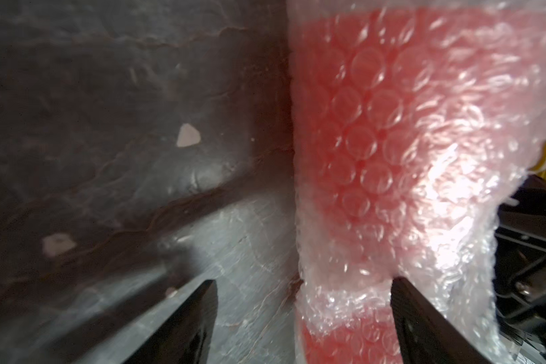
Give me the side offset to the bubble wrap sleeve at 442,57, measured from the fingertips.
The horizontal offset in the image from the tool tip to the bubble wrap sleeve at 442,57 is 0.04 m right.
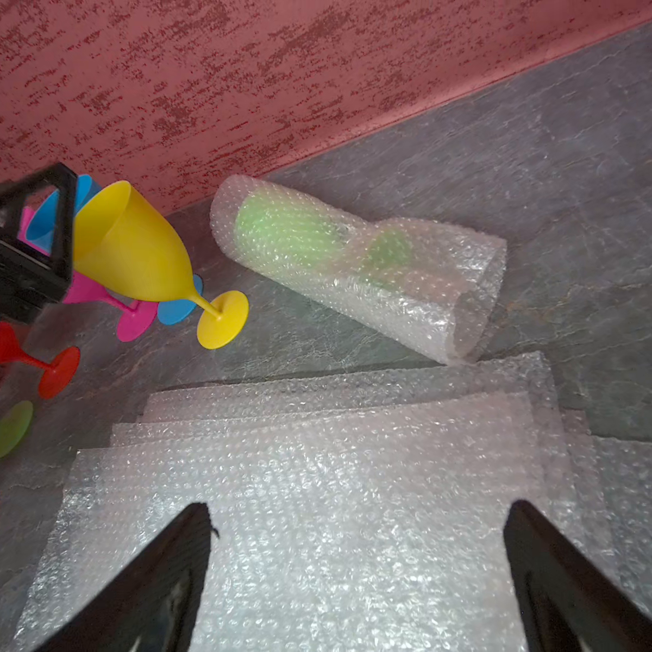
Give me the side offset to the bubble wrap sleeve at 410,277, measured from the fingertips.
The horizontal offset in the image from the tool tip to the bubble wrap sleeve at 410,277 is 0.04 m right.
